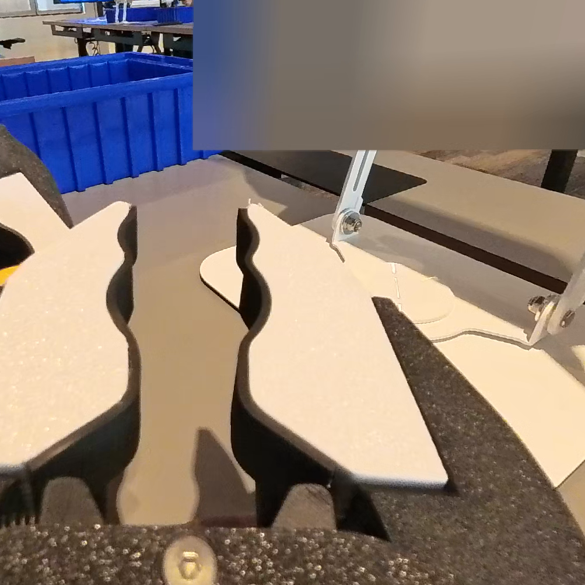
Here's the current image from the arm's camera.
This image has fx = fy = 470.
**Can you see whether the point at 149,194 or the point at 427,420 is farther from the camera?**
In this photo, of the point at 149,194 and the point at 427,420, the more distant one is the point at 149,194.

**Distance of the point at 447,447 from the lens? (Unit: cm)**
The distance between the lens and the point at 447,447 is 7.7 cm.

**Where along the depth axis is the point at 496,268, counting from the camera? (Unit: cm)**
The distance between the lens and the point at 496,268 is 36.7 cm.

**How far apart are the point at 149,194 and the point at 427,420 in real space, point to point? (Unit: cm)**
The direct distance between the point at 149,194 and the point at 427,420 works out to 41.8 cm.

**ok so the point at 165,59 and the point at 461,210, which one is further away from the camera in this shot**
Between the point at 165,59 and the point at 461,210, the one lying at greater depth is the point at 165,59.

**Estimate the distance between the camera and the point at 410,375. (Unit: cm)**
In camera coordinates, the point at 410,375 has a depth of 8.7 cm.

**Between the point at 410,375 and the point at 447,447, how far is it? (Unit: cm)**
The direct distance between the point at 447,447 and the point at 410,375 works out to 1.3 cm.

